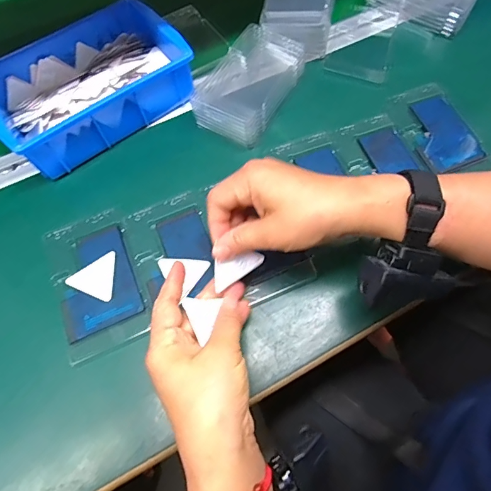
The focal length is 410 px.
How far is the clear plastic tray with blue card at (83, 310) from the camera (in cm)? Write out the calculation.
Opposite edges: (69, 223), (115, 349)
Actual span ≈ 12.1 cm
Span in pixels = √((115 - 69)² + (349 - 223)²) = 134 px
Depth = focal length × actual span / span in pixels = 410 × 12.1 / 134 = 37.0 cm
